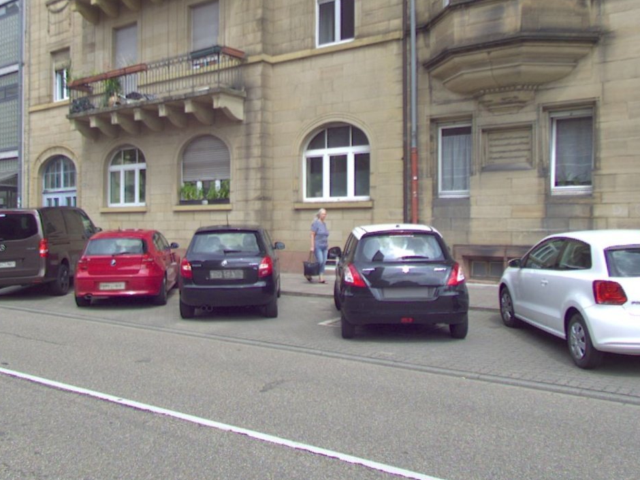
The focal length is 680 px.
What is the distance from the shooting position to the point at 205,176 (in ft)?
60.5

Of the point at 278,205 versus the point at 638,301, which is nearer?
the point at 638,301

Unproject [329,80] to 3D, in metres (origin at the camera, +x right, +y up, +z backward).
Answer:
(0.20, 3.73, -16.46)

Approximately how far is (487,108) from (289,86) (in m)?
5.07

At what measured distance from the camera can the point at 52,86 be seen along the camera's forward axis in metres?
22.9

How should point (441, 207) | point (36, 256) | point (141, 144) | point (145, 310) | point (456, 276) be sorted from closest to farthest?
point (456, 276) < point (145, 310) < point (36, 256) < point (441, 207) < point (141, 144)

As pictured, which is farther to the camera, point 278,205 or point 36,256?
point 278,205

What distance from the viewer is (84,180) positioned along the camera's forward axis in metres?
21.1

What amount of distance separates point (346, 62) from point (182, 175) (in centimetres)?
576

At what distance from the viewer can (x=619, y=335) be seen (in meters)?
7.51

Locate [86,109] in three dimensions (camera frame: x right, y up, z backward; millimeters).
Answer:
(-7001, 3802, -19537)

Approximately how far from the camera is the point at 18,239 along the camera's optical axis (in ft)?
43.0

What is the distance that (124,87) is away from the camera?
2022cm

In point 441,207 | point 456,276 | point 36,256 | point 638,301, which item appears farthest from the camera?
point 441,207

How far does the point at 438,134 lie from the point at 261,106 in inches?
181

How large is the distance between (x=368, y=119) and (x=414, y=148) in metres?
1.40

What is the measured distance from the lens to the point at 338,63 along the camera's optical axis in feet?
53.8

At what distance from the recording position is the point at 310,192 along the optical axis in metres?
17.6

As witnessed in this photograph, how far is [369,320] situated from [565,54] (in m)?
7.19

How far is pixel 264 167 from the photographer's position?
56.4ft

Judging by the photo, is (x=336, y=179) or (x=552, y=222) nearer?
(x=552, y=222)

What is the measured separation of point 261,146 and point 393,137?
349cm

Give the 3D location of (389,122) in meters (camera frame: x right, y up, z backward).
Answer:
(1.51, 2.57, -15.63)
